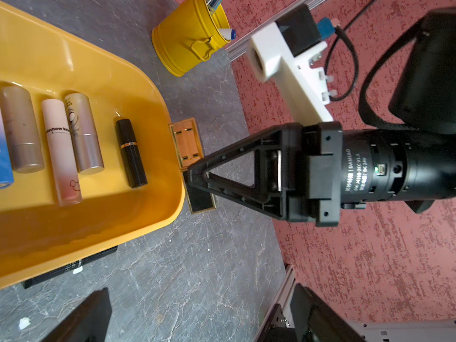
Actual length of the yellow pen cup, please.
It's about 14.8 centimetres long.

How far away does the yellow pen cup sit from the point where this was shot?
It's 36.8 centimetres away.

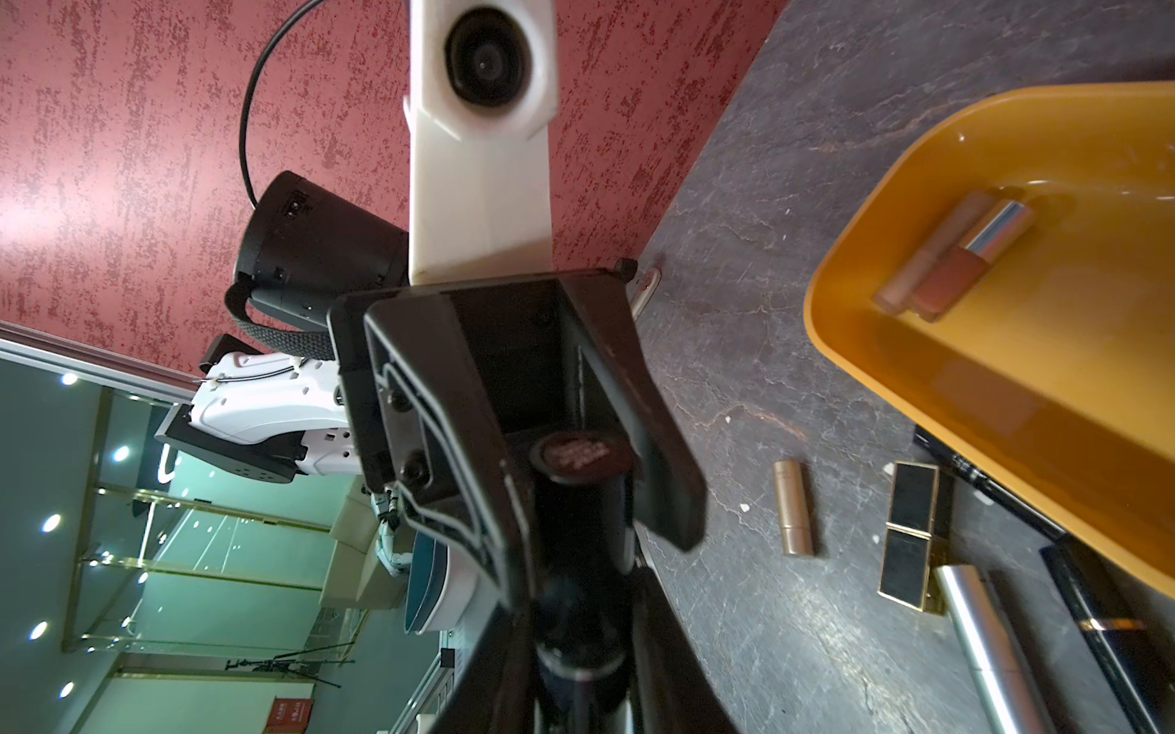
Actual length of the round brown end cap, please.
It's about 1.9 centimetres long.

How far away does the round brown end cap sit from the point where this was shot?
It's 7.5 centimetres away.

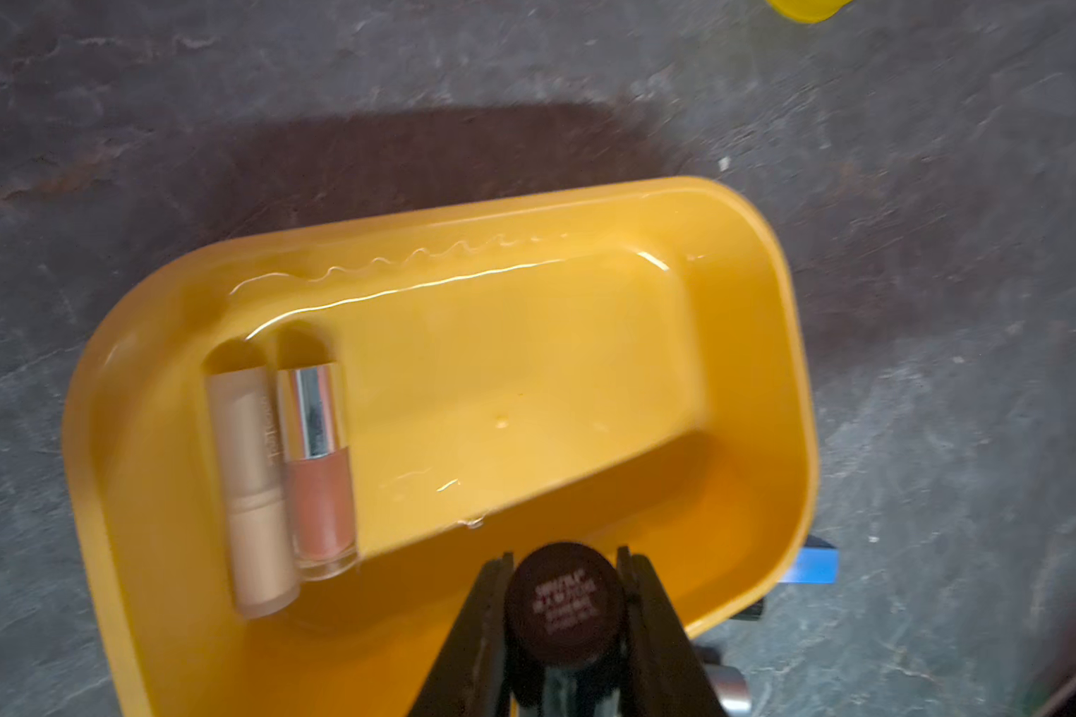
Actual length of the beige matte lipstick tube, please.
It's about 8.4 centimetres long.

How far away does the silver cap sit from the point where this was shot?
It's 17.8 centimetres away.

